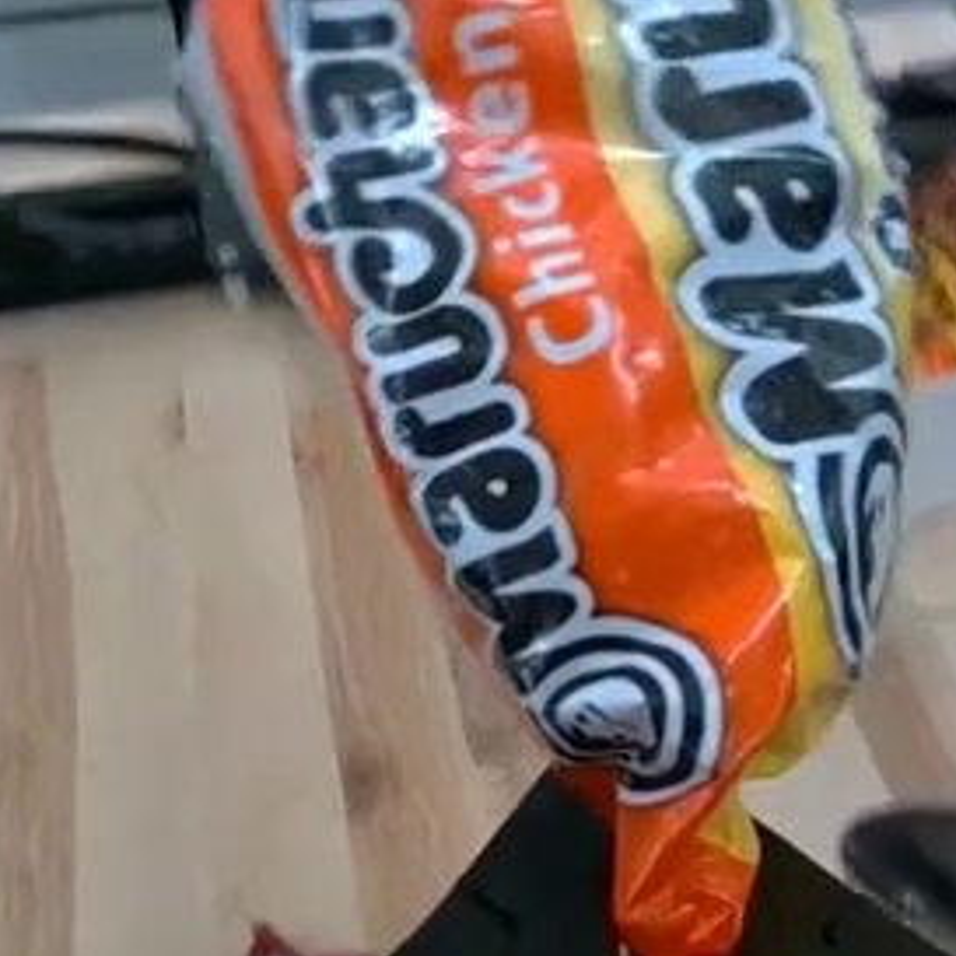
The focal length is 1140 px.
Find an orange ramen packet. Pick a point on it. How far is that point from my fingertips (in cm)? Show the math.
Where the fingertips would meet: pixel (630, 800), depth ≈ 10.9 cm
Orange ramen packet: pixel (562, 166), depth ≈ 8.8 cm
Forward = object depth - fingertip depth = 8.8 - 10.9 = -2.1 cm
Right of the fingertips ≈ -0.7 cm
Down from the fingertips ≈ -5.3 cm
Total distance = √(forward² + right² + down²) = √((-2.1)² + (-0.7)² + (-5.3)²) = 5.7 cm
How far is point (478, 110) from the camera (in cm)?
9.0
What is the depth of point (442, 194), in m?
0.088
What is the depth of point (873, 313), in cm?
8.7
